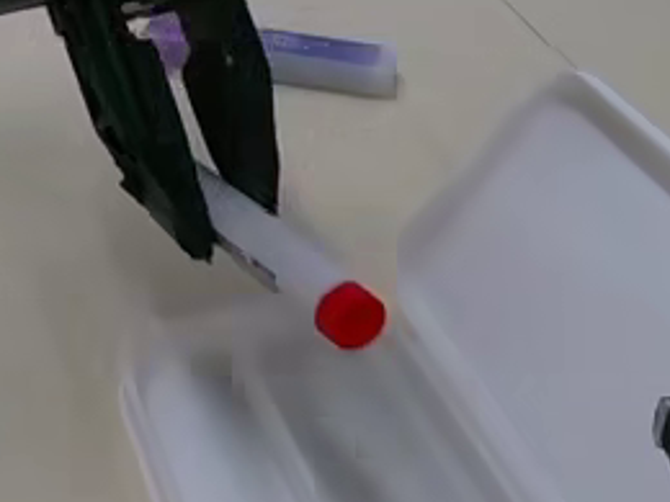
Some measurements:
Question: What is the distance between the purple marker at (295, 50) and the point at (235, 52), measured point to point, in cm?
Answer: It comes to 18.1 centimeters.

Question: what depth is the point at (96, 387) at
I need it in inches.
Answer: Around 12.4 inches.

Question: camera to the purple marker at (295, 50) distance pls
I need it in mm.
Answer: The camera is 465 millimeters from the purple marker at (295, 50).

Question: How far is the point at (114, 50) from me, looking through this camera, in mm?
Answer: The depth is 255 millimeters.

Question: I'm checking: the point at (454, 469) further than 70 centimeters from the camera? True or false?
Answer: False

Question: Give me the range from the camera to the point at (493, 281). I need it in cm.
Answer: Approximately 30.5 centimeters.

